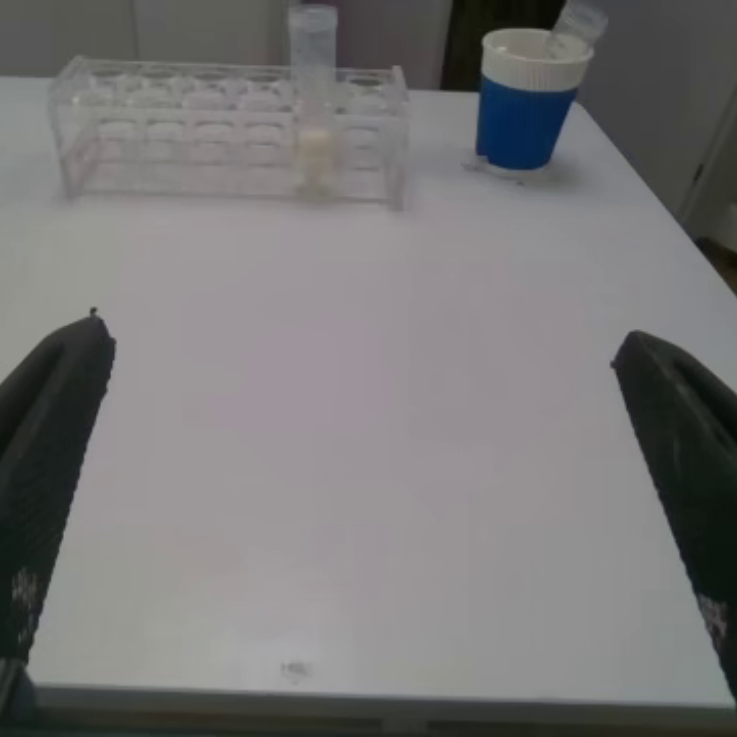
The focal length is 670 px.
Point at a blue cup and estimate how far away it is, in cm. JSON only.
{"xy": [529, 82], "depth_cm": 45.9}
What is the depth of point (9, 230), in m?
0.435
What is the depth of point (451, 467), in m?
0.293
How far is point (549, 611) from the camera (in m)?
0.242
